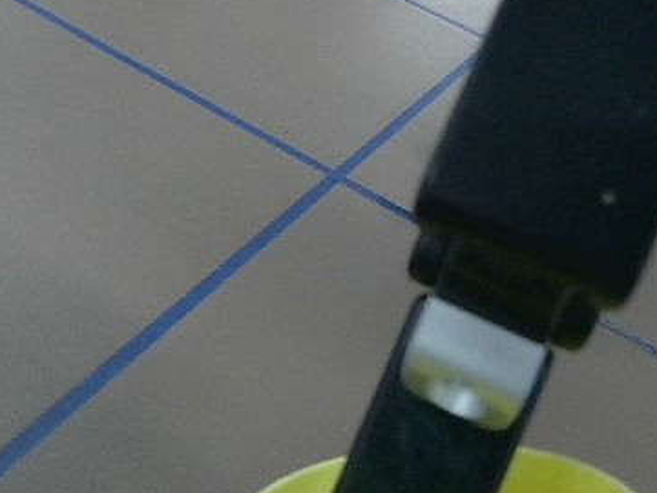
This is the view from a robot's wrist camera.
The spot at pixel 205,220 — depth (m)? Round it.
roughly 0.55 m
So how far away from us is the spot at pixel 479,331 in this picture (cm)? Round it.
roughly 11 cm
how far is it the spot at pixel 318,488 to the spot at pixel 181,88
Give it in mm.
roughly 549 mm
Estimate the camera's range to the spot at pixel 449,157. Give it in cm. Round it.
roughly 10 cm
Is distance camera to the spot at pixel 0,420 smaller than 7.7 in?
no
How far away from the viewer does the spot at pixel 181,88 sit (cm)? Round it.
roughly 67 cm
